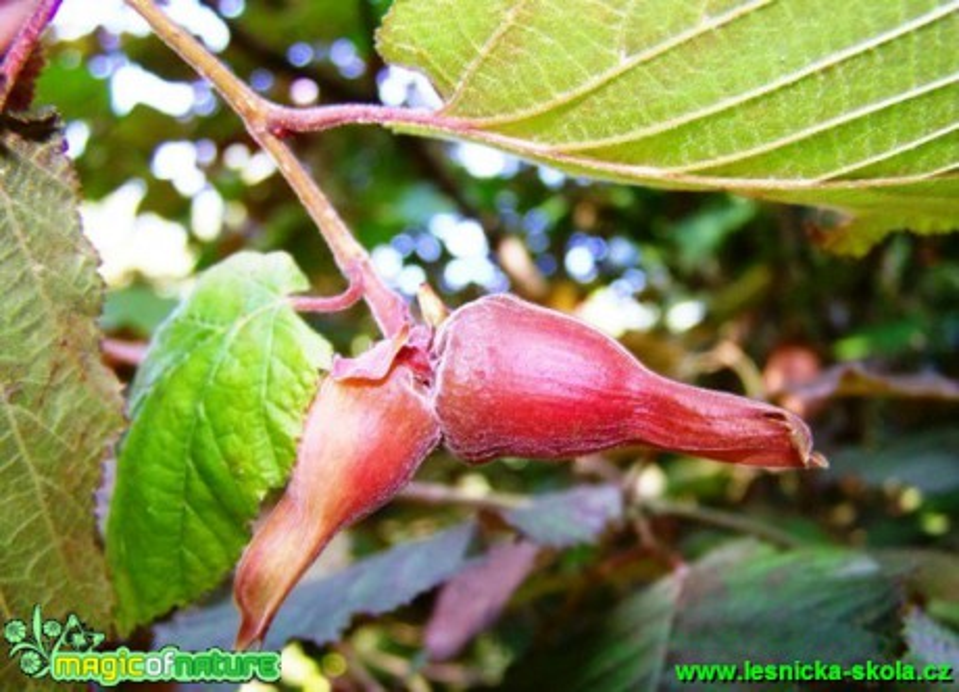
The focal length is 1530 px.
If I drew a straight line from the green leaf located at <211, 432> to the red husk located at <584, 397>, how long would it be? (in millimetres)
49 mm.
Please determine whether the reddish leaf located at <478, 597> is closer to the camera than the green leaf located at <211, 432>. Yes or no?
No.
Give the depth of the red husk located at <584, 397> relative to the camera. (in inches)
6.2 in.
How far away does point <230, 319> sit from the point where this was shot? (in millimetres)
184 mm.
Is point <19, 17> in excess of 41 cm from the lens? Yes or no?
No.
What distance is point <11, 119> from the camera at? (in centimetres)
17.0 cm.
